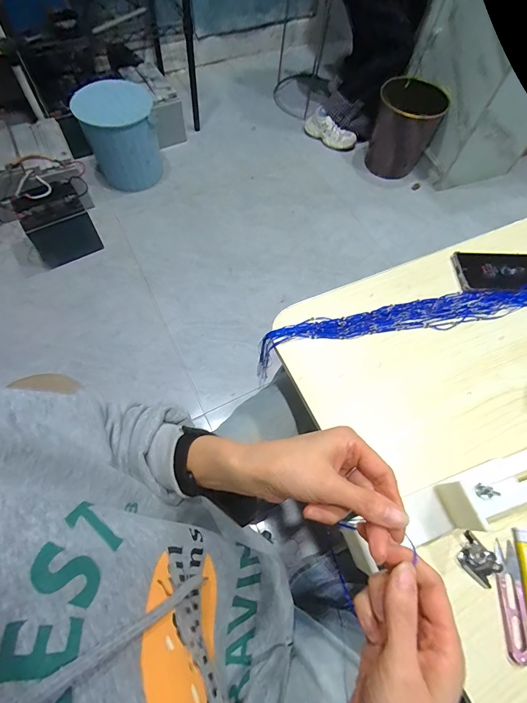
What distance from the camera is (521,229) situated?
0.589 m

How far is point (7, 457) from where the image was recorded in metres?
0.220

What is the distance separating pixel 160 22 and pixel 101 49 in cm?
30.4

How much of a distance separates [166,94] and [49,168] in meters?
0.527

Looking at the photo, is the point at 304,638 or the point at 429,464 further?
the point at 304,638

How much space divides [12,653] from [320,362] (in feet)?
1.236

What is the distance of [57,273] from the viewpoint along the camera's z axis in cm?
108.8

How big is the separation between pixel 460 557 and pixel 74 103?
153.4cm

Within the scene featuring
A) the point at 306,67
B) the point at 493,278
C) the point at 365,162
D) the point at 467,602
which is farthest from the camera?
the point at 306,67

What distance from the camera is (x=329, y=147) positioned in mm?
1452

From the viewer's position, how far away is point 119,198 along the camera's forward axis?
1227 mm

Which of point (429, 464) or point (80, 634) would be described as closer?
point (80, 634)

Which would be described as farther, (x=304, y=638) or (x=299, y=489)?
(x=304, y=638)

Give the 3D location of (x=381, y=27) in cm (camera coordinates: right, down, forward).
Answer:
(42.0, -115.5, 121.0)

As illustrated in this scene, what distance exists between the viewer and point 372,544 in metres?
0.230

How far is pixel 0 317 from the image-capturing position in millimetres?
1043

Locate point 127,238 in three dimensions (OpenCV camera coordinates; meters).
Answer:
(-0.458, -0.380, 1.148)

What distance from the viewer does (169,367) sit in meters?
0.989

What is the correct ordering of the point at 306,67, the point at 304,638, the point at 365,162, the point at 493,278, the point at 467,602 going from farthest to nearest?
the point at 306,67, the point at 365,162, the point at 493,278, the point at 304,638, the point at 467,602

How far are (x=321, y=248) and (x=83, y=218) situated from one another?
2.503ft

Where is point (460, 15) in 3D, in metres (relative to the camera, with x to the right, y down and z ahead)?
(0.654, -1.116, 1.129)

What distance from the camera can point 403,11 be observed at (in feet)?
4.911

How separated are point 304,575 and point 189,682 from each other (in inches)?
20.86
